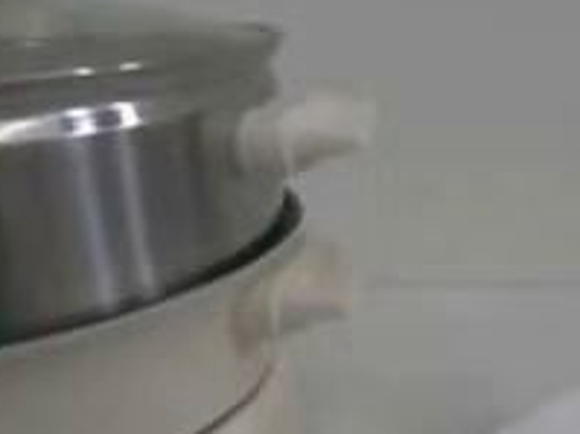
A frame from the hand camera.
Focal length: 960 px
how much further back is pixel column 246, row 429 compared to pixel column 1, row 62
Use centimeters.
~7.4 centimetres
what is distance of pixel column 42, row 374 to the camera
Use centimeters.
~29.4 centimetres
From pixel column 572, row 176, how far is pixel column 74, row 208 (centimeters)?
~49.1 centimetres
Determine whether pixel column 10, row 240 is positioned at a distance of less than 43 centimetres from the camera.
Yep
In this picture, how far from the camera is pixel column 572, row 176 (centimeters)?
~69.8 centimetres
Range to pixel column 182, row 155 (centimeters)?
~32.1 centimetres
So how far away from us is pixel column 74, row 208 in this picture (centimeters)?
~29.0 centimetres
